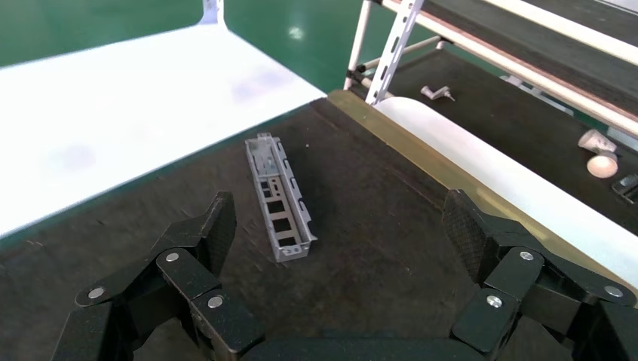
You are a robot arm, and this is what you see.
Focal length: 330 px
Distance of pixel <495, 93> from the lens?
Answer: Somewhere near 1316 millimetres.
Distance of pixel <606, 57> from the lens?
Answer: Somewhere near 741 millimetres.
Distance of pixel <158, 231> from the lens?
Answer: Somewhere near 266 millimetres.
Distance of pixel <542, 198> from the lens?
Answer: Somewhere near 424 millimetres.
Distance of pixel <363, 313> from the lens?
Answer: Somewhere near 247 millimetres.
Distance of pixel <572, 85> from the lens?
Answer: Somewhere near 704 millimetres.
